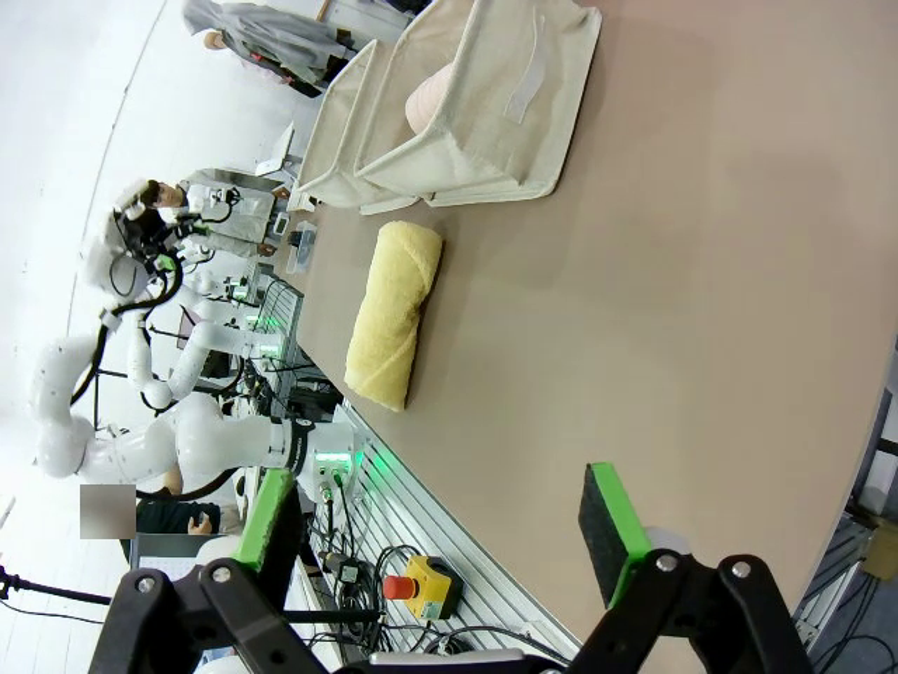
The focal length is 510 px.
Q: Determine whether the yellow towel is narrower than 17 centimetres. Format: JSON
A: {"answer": true}
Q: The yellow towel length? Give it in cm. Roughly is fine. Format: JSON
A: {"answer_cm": 21}
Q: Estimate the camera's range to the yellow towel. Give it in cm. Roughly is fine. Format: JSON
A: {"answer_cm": 59}
